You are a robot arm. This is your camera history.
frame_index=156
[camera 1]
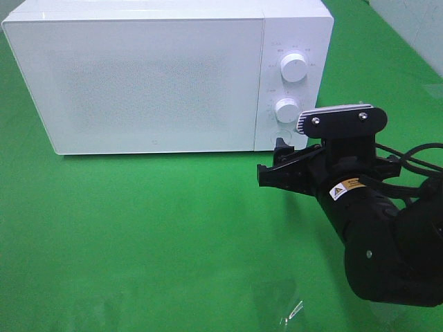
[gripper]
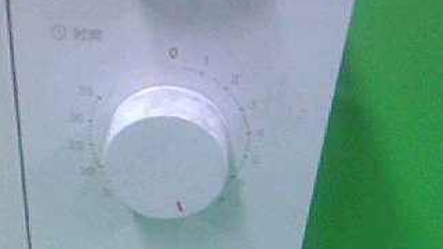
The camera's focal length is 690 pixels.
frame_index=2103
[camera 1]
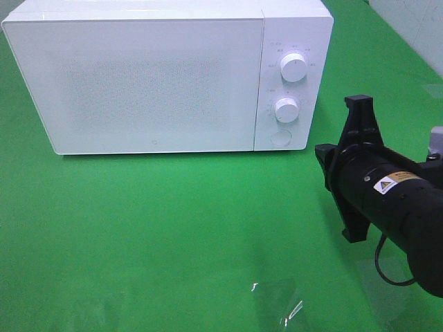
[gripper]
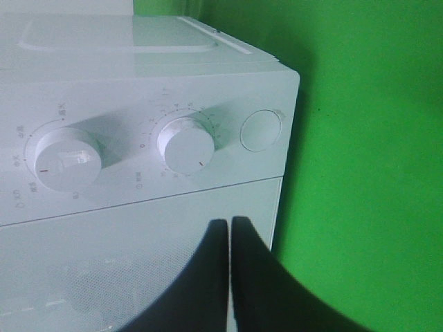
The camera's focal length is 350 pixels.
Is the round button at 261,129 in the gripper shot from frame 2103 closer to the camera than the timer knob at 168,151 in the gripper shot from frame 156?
No

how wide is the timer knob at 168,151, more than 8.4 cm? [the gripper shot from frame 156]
No

